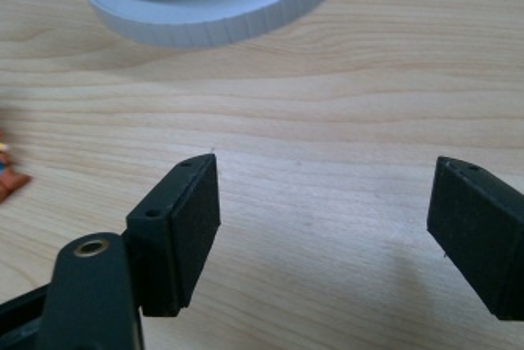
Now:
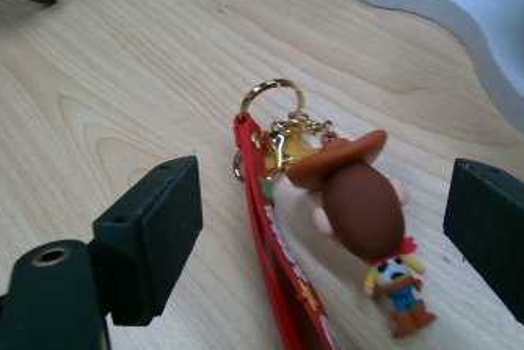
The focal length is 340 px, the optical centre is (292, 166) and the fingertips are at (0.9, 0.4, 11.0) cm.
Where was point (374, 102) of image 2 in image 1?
[2, 54]
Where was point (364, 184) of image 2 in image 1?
out of view
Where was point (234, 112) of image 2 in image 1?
out of view
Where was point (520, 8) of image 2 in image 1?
out of view
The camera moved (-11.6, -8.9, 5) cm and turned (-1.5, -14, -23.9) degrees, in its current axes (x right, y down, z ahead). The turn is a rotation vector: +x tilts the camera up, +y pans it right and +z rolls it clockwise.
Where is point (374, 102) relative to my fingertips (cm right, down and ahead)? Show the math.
Same point in image 1: (2, 54)
Lens distortion: small
Without the rotation = (2, 54) rotated by (1.5, 14, 23.9) degrees = (178, -19)
Parallax in x = 178 - 374 = -196 px
Pixels from centre = 178 - 292 = -114 px
Depth = (focal length * move right - pixels from centre * move ahead) / parallax = (340 * (-11.6) - (-114) * 5) / (-196) = (-3944 - (-570)) / (-196) = -3374 / (-196) = 17.2 cm
Right of the camera = (x - centre x) * depth / focal length = (374 - 292) * 17.2 / 340 = 4.1 cm
Down from the camera = (y - centre y) * depth / focal length = (102 - 166) * 17.2 / 340 = -3.2 cm
From the fingertips = (right, down, depth) - fingertips = (4.1, -3.2, 17.2) - (0.9, 0.4, 11.0) = (3.2, -3.6, 6.2) cm
Between the fingers? no
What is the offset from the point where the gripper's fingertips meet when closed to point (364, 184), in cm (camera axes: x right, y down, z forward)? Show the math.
Same point in image 1: out of view, so can't triangulate
Estimated depth ≈ 11.8 cm
Right of the camera = (x - centre x) * depth / focal length = (364 - 292) * 11.8 / 340 = 2.5 cm
Down from the camera = (y - centre y) * depth / focal length = (184 - 166) * 11.8 / 340 = 0.6 cm
From the fingertips = (right, down, depth) - fingertips = (2.5, 0.6, 11.8) - (0.9, 0.4, 11.0) = (1.6, 0.2, 0.8) cm
Between the fingers? maybe
